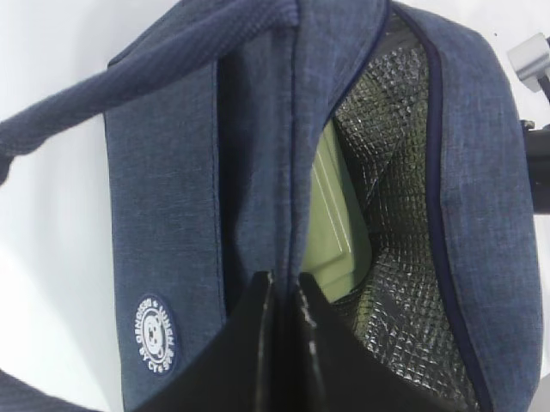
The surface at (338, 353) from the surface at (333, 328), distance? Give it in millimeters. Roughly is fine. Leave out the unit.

9

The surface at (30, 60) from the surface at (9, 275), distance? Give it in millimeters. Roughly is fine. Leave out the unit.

129

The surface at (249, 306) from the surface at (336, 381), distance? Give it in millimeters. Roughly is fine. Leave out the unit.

31

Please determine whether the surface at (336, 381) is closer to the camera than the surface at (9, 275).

Yep

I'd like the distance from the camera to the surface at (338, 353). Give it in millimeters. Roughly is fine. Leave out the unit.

78

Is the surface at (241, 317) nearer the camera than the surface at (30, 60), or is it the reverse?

surface at (241, 317)

